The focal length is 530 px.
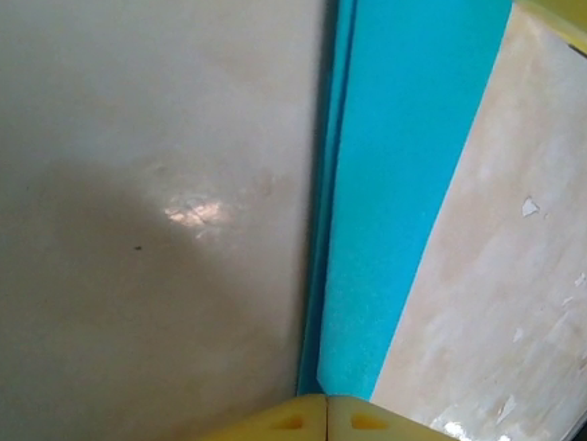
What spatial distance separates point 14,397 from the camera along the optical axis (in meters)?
0.06

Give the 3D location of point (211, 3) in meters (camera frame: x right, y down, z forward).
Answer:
(-0.009, -0.023, 0.057)

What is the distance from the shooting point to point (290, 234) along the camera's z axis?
0.259ft

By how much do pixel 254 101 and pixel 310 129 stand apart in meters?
0.01

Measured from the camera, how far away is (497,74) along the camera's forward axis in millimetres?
101

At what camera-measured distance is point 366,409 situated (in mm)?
83

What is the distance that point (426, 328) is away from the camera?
122mm

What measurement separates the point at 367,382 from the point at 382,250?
0.101ft

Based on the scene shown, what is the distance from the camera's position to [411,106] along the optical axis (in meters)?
0.09

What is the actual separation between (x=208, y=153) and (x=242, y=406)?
1.77 inches

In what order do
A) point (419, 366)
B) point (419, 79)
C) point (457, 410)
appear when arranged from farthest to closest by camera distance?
point (457, 410) > point (419, 366) > point (419, 79)

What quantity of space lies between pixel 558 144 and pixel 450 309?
2.04 inches

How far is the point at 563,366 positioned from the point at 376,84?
207mm

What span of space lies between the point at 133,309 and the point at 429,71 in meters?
0.06

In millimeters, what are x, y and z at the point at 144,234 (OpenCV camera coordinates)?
(-17, 2, 63)

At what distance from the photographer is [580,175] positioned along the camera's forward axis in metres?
0.15

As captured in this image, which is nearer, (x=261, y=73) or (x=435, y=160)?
(x=261, y=73)

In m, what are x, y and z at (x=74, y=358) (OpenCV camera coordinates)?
(-0.025, 0.016, 0.063)

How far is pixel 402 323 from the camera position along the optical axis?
0.371 ft

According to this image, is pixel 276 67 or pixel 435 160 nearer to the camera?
pixel 276 67

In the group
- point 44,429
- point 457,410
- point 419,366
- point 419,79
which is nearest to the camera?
point 44,429

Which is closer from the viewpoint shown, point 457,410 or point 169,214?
point 169,214

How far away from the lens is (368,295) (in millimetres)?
97
